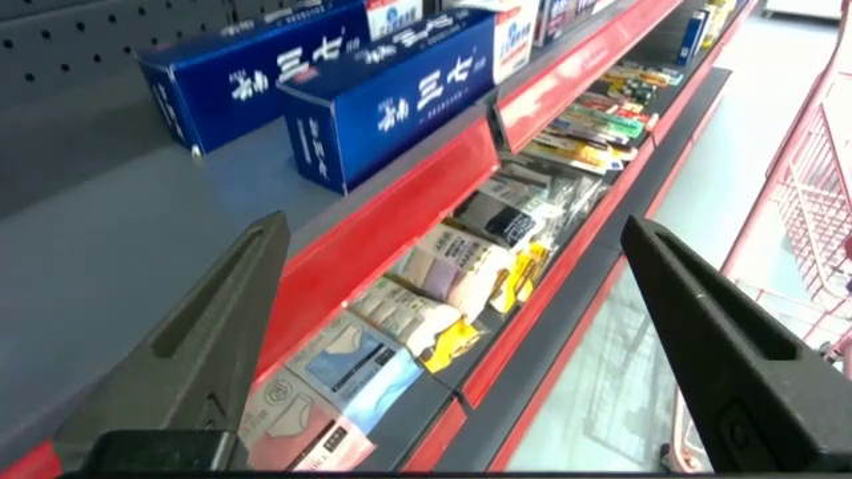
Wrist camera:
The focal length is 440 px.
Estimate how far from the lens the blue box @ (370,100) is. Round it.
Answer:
23 centimetres
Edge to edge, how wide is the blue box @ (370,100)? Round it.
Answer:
6 centimetres
